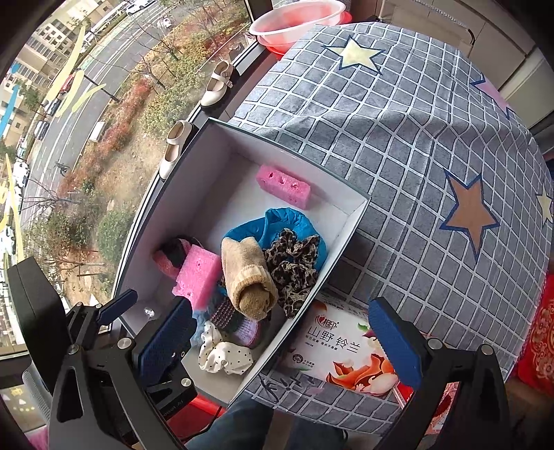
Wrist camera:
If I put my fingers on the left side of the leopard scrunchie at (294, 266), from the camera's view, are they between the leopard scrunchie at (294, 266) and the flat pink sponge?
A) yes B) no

A) yes

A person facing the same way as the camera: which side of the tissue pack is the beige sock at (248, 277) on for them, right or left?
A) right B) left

B) left

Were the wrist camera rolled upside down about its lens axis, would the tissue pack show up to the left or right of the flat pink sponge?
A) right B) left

B) left

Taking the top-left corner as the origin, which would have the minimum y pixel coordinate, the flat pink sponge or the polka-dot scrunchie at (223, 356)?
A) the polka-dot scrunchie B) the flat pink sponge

B) the flat pink sponge

